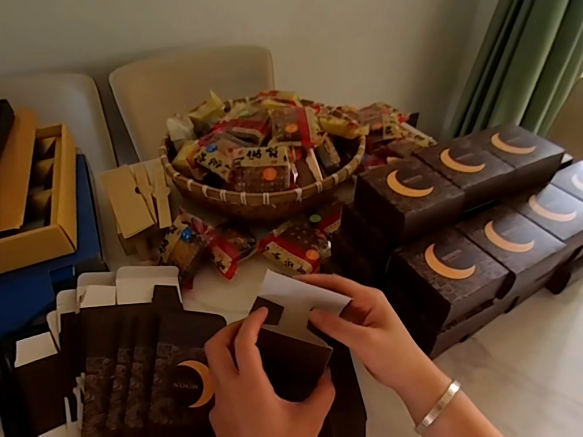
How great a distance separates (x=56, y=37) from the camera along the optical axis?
124.4 centimetres

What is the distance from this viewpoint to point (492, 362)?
0.48 meters

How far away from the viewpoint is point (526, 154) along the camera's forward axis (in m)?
0.48

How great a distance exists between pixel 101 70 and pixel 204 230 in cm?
112.0

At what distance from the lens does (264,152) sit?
57.2 centimetres

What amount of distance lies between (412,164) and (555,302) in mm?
291

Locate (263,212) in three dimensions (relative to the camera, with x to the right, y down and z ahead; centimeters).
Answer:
(-4.3, -0.9, 57.3)

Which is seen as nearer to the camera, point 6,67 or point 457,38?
point 6,67

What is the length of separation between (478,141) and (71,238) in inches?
21.52

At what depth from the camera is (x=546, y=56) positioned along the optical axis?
1.20 meters

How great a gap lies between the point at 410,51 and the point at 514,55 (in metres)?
0.74

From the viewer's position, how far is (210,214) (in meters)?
0.63

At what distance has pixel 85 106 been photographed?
3.013 ft

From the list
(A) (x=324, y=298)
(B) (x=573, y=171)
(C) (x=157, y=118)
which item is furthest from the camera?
(C) (x=157, y=118)

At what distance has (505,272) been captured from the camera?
1.323 feet

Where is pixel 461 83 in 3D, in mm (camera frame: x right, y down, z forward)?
(766, -613, 1749)

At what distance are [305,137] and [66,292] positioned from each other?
39.9cm

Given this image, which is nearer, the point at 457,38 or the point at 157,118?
the point at 157,118

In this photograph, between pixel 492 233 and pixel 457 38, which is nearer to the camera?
pixel 492 233

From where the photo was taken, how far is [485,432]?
0.34 metres

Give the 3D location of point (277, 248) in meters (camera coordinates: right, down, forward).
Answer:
(-0.021, 0.045, 0.565)

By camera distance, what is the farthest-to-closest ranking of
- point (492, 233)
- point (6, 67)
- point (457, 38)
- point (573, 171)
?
point (457, 38) > point (6, 67) > point (573, 171) > point (492, 233)

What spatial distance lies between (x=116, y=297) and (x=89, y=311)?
0.04m
